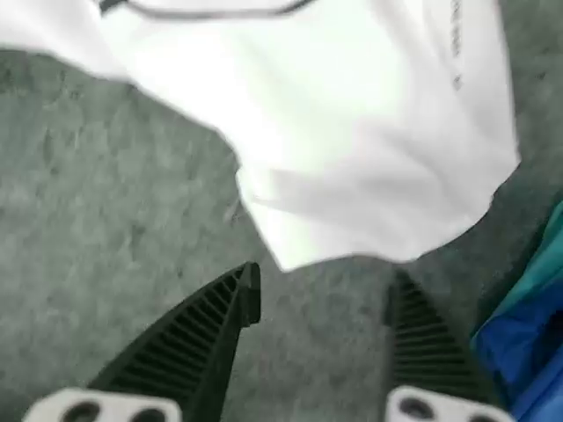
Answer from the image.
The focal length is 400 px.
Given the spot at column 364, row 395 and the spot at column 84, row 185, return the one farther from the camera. The spot at column 364, row 395.
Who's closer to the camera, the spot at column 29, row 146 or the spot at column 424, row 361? The spot at column 424, row 361.
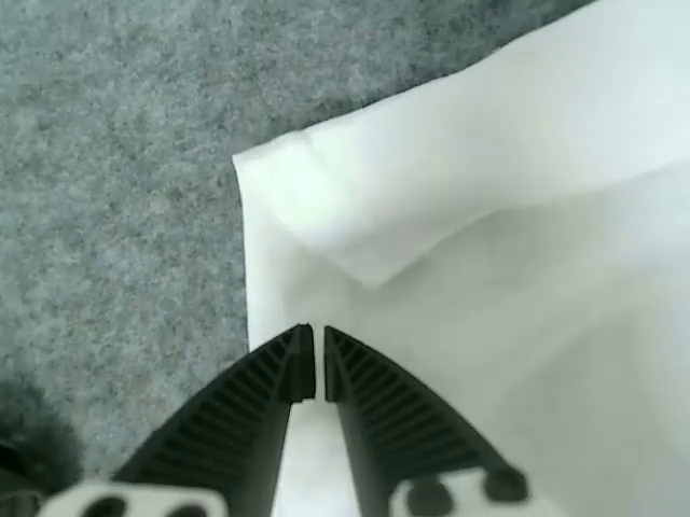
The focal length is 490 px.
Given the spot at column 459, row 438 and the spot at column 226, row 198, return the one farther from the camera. The spot at column 226, row 198.
